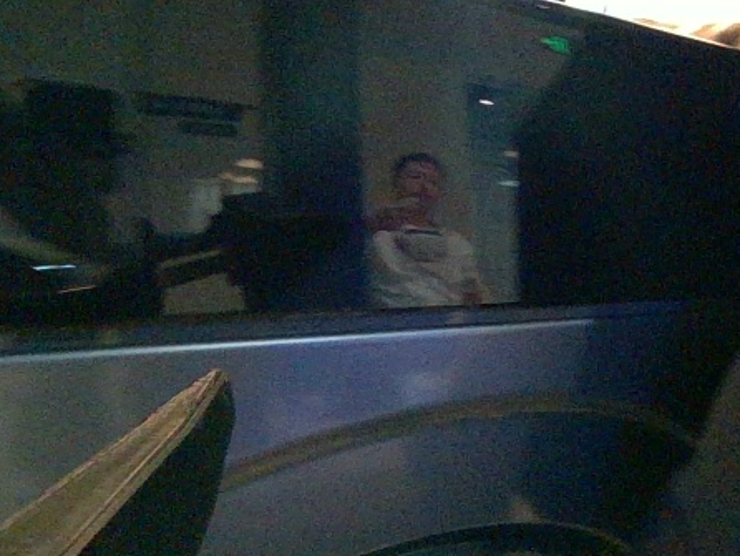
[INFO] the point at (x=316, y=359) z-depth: 0.23 m
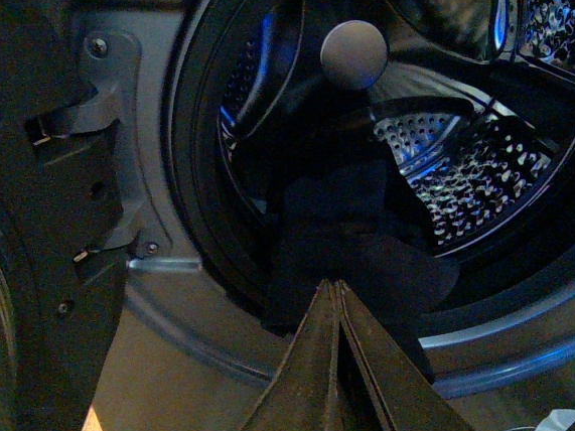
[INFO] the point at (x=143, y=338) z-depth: 0.35 m
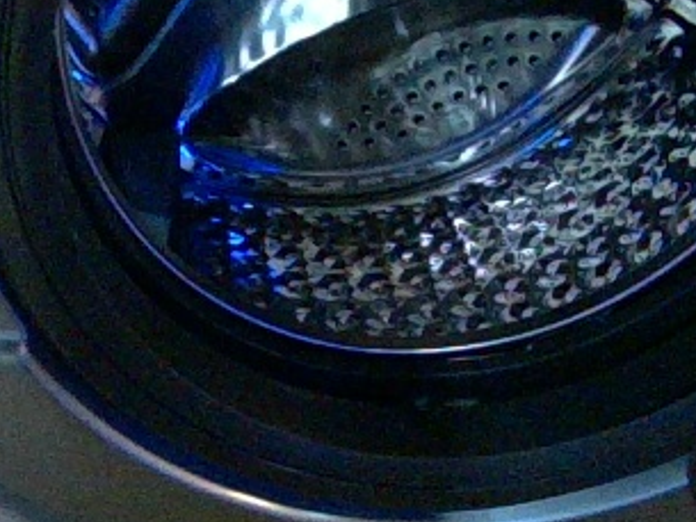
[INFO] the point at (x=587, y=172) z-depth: 0.67 m
